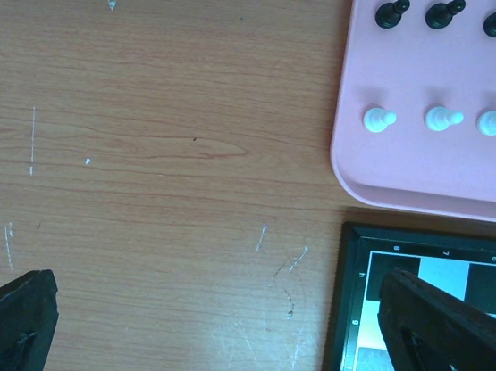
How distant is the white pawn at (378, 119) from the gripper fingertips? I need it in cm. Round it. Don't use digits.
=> eighteen centimetres
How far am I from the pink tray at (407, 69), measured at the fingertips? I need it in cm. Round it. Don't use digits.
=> twenty-one centimetres
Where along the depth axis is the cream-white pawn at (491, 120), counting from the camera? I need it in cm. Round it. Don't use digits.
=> twenty-two centimetres
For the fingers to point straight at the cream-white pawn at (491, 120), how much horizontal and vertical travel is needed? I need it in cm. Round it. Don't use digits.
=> right eighteen centimetres; up zero centimetres
